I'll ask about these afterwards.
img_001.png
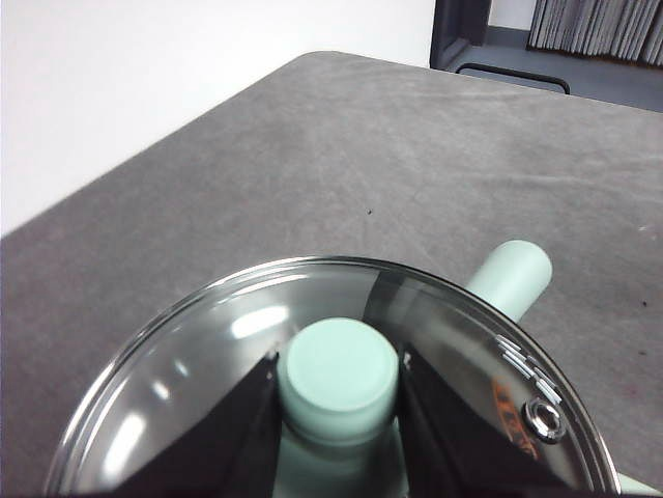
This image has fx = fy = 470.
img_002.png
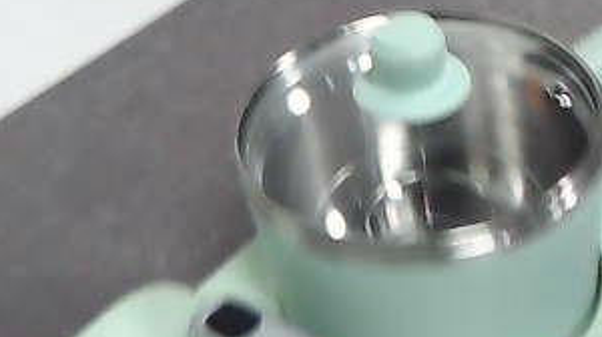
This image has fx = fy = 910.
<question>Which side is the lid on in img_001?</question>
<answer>Left</answer>
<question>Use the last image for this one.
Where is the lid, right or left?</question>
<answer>Right</answer>
